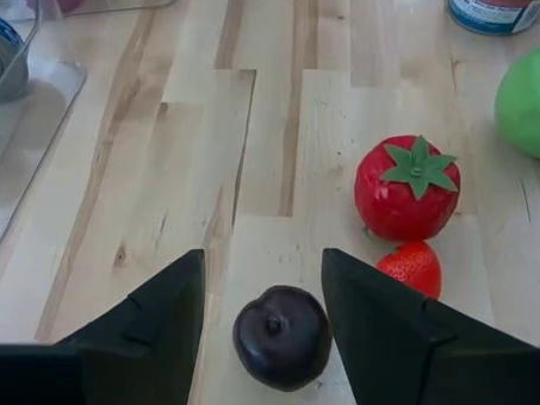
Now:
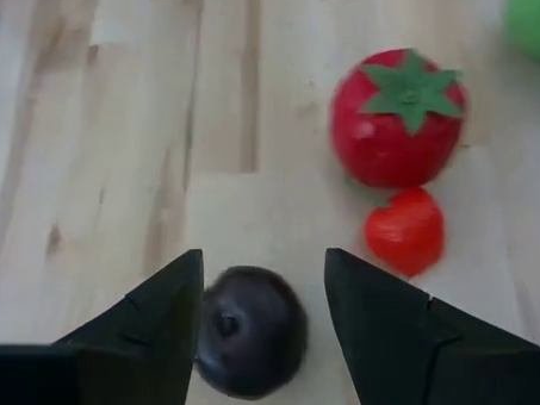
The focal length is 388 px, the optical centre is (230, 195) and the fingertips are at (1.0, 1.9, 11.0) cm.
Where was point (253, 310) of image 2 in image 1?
[292, 318]
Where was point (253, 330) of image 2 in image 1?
[292, 333]
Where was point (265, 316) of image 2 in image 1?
[301, 324]
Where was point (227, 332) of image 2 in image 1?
[273, 331]
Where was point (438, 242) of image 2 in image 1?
[436, 284]
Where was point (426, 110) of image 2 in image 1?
[429, 182]
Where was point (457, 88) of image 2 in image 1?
[455, 169]
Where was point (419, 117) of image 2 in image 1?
[423, 187]
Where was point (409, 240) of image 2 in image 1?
[412, 280]
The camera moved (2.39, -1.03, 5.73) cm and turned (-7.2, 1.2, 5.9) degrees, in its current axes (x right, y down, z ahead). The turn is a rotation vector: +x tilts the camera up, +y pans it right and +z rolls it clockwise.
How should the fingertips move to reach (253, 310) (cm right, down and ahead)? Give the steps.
Match in image 1: (292, 318)
Lens distortion: small
Without the rotation = (292, 318) rotated by (7.2, -1.2, -5.9) degrees = (291, 260)
Parallax in y = 260 − 310 = -50 px
Pixels from centre = 260 − 195 = 65 px
Depth = (focal length × move down − pixels from centre × move ahead) / parallax = (388 × (-1.03) − 65 × 5.73) / (-50) = (-399.64 − 372.45) / (-50) = -772.09 / (-50) = 15.4 cm
Right of the camera = (x − centre x) × depth / focal length = (253 − 230) × 15.4 / 388 = 0.9 cm
Down from the camera = (y − centre y) × depth / focal length = (310 − 195) × 15.4 / 388 = 4.6 cm
From the fingertips = (right, down, depth) − fingertips = (0.9, 4.6, 15.4) − (1.0, 1.9, 11.0) = (-0.1, 2.7, 4.4) cm
Between the fingers? no
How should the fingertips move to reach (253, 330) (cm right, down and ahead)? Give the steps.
Match in image 1: (292, 333)
Lens distortion: small
Without the rotation = (292, 333) rotated by (7.2, -1.2, -5.9) degrees = (293, 274)
Parallax in y = 274 − 330 = -56 px
Pixels from centre = 274 − 195 = 79 px
Depth = (focal length × move down − pixels from centre × move ahead) / parallax = (388 × (-1.03) − 79 × 5.73) / (-56) = (-399.64 − 452.67) / (-56) = -852.31 / (-56) = 15.2 cm
Right of the camera = (x − centre x) × depth / focal length = (253 − 230) × 15.2 / 388 = 0.9 cm
Down from the camera = (y − centre y) × depth / focal length = (330 − 195) × 15.2 / 388 = 5.3 cm
From the fingertips = (right, down, depth) − fingertips = (0.9, 5.3, 15.2) − (1.0, 1.9, 11.0) = (-0.1, 3.4, 4.2) cm
Between the fingers? no
